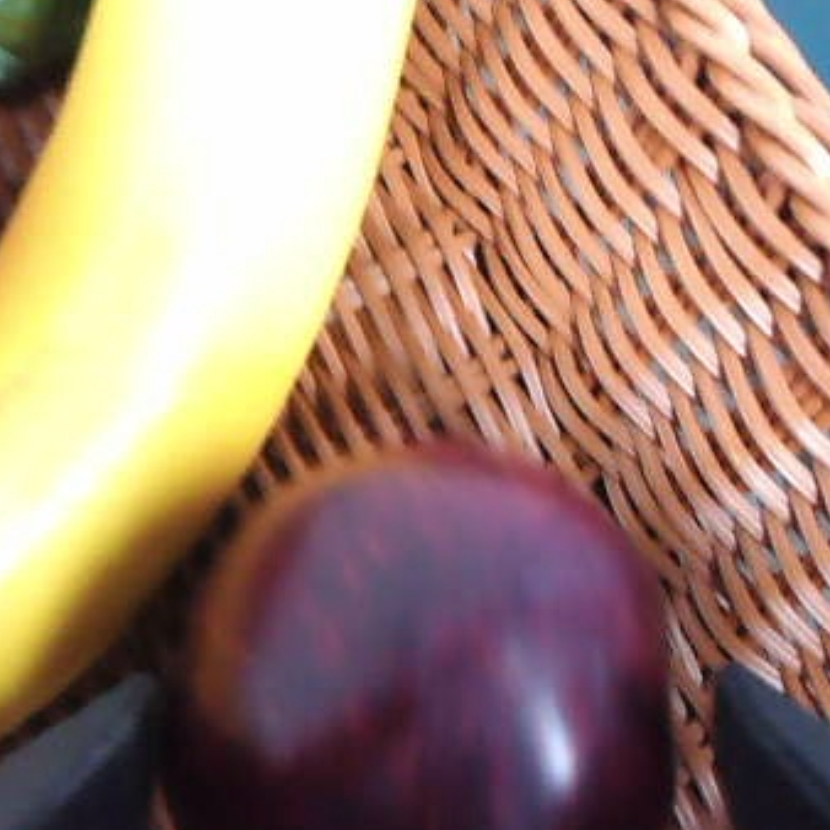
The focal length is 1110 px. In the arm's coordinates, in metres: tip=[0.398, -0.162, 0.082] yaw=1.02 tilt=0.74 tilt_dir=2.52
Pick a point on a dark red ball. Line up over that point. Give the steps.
Dark red ball: pixel (418, 750)
Spot straight below the gripper: (449, 701)
Offset right in the picture ≈ -0.004 m
Offset up in the picture ≈ -0.006 m
Picture right, in the arm's axes = (cos(yaw), sin(yaw)) = (cos(1.02), sin(1.02)) = (0.523, 0.852)
Picture up, in the arm's axes = (-sin(yaw), cos(yaw)) = (-0.852, 0.523)
Move = offset right · picture right + offset up · picture up = -0.004 · (0.523, 0.852) + (-0.006) · (-0.852, 0.523) = (0.003, -0.007) m
New position = tip + move = (0.398, -0.162) + (0.003, -0.007) = (0.401, -0.169) m
Distance to move = √(0.003² + (-0.007)²) = 0.008 m
Lined up already (within 0.02 m)? 0.008 < 0.02, so yes
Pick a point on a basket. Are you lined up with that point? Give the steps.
Basket: pixel (644, 271)
Spot straight below the gripper: (449, 701)
Offset right in the picture ≈ 0.029 m
Offset up in the picture ≈ 0.062 m
Picture right, in the arm's axes = (cos(yaw), sin(yaw)) = (cos(1.02), sin(1.02)) = (0.523, 0.852)
Picture up, in the arm's axes = (-sin(yaw), cos(yaw)) = (-0.852, 0.523)
Move = offset right · picture right + offset up · picture up = 0.029 · (0.523, 0.852) + 0.062 · (-0.852, 0.523) = (-0.038, 0.057) m
New position = tip + move = (0.398, -0.162) + (-0.038, 0.057) = (0.360, -0.105) m
Distance to move = √((-0.038)² + 0.057²) = 0.069 m
Lined up (within 0.02 m)? 0.069 ≥ 0.02, so no
